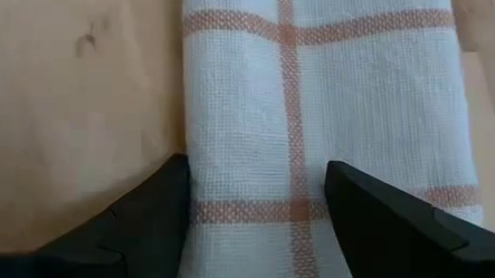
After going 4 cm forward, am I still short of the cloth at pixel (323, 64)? no
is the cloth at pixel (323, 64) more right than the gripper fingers yes
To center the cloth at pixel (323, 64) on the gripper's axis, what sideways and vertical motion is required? right 2.0 cm, up 3.1 cm
